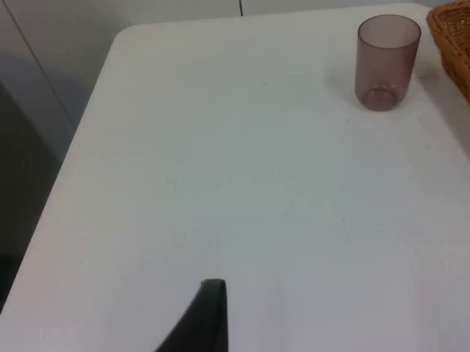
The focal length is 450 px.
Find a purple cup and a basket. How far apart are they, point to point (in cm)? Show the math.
Purple cup: at (387, 61), depth ≈ 50.8 cm
Basket: at (452, 41), depth ≈ 53.1 cm
Difference in the image plane ≈ 8.8 cm
Depth difference = 53.1 − 50.8 = 2.3 cm
Total distance = √(difference in the image plane² + depth difference²) = √(8.8² + 2.3²) = 9.1 cm
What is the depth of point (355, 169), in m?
0.506
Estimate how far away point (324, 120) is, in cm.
56.4
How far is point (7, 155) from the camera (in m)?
1.013
